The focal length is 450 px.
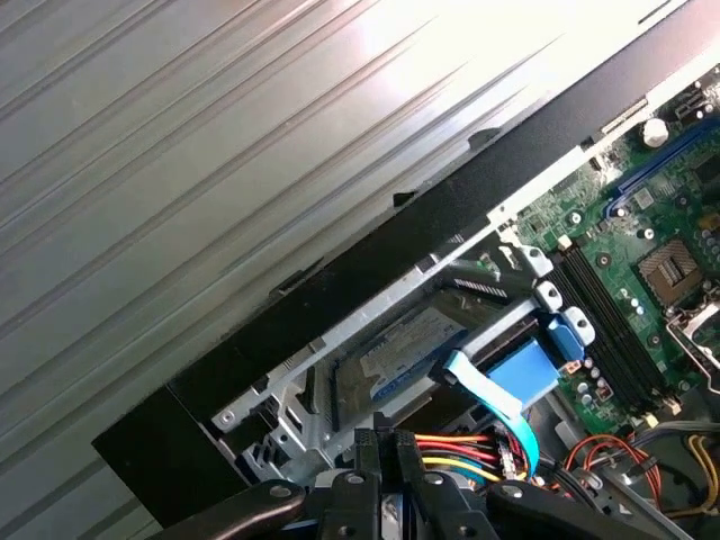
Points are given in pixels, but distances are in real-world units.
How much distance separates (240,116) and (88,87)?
10.7 centimetres

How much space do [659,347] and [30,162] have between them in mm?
483

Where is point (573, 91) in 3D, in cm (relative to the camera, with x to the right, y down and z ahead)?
(7.7, -6.6, 15.8)

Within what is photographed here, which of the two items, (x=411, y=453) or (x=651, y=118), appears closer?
(x=411, y=453)

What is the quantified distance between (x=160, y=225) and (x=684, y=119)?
1.281 ft

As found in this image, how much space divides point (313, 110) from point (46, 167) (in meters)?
0.195

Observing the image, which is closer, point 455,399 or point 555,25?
point 455,399

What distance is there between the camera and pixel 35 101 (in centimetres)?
30.9

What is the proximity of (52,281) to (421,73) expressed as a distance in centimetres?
31.1

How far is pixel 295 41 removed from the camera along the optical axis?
0.320 meters

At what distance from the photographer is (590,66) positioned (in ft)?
0.527

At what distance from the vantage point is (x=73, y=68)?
1.014 ft

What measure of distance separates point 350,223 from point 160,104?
0.161 m

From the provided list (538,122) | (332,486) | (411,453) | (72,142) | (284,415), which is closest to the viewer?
(332,486)

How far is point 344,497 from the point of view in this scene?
3.81 inches

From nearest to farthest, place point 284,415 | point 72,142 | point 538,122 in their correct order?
point 538,122 → point 284,415 → point 72,142

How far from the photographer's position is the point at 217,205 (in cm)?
32.5

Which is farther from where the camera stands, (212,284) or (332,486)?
(212,284)

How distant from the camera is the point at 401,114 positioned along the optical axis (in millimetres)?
329

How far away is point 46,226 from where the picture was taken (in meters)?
0.318

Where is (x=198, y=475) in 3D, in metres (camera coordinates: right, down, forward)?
(-0.058, 0.072, 0.159)

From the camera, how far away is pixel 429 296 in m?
0.327

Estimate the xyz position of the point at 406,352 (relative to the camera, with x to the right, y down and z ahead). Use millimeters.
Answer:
(26, 43, 251)
